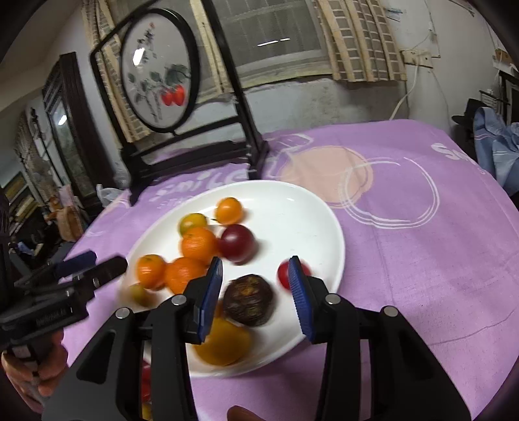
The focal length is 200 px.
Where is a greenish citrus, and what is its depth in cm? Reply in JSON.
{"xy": [192, 222], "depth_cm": 23.5}
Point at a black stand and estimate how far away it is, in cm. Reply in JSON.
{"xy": [156, 71], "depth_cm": 28.5}
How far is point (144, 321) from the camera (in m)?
0.06
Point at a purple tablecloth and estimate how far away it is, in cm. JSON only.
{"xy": [422, 259], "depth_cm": 13.6}
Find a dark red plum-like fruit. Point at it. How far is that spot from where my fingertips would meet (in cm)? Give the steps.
Where the fingertips would meet: at (258, 266), depth ≈ 12.9 cm
Dark red plum-like fruit: at (237, 243), depth ≈ 19.0 cm
Forward = object depth − fingertip depth = 19.0 − 12.9 = 6.1 cm
Right of the fingertips ≈ -2.0 cm
Down from the fingertips ≈ -0.6 cm
Straight-line distance = √(forward² + right² + down²) = √(6.1² + (-2.0)² + (-0.6)²) = 6.4 cm
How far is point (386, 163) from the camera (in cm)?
25.5
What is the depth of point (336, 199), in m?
0.24
